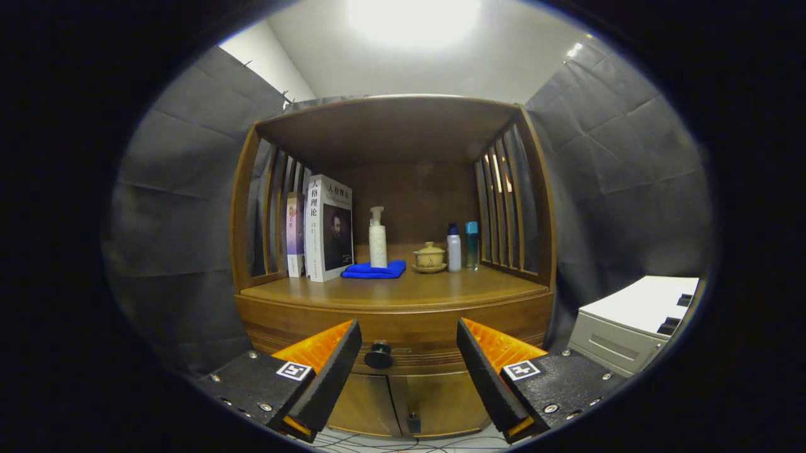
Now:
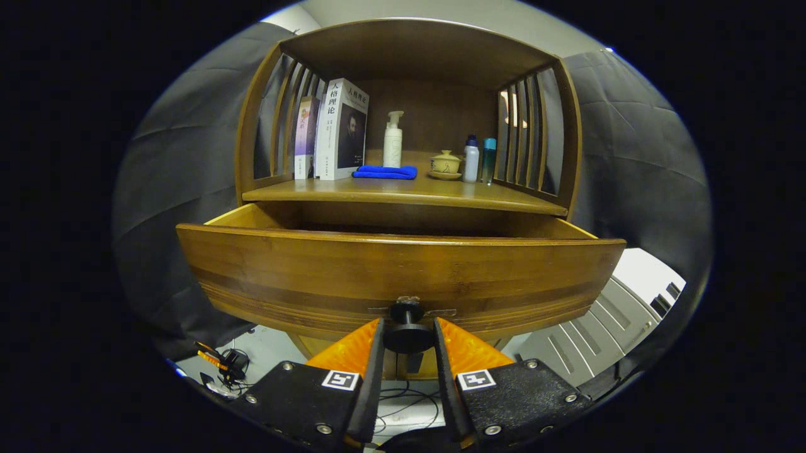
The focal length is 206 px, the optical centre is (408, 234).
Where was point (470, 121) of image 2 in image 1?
[451, 202]
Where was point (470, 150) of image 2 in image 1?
[451, 239]
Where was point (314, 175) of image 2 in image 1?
[306, 274]
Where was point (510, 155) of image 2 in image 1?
[492, 231]
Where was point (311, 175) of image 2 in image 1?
[303, 274]
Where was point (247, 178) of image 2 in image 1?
[244, 273]
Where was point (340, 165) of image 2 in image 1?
[327, 267]
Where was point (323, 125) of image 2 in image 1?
[309, 227]
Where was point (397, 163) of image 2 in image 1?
[383, 262]
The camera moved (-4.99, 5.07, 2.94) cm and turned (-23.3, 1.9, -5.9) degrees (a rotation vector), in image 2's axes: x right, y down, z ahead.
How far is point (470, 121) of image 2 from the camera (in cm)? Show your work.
Match in image 1: (451, 202)
Lens distortion: too large to triangulate
Depth by eye ≈ 51.8 cm
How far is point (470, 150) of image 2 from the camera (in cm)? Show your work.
Match in image 1: (451, 239)
Lens distortion: too large to triangulate
Depth by eye ≈ 44.6 cm
